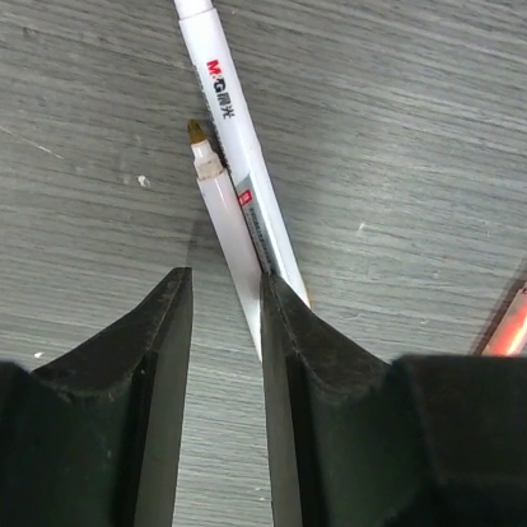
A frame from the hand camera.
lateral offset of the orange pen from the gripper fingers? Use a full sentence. With respect to the gripper tips, the lateral displacement of the orange pen is 3.8 inches to the right.
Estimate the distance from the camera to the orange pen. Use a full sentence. From where the picture was taken, the orange pen is about 6.7 inches away.
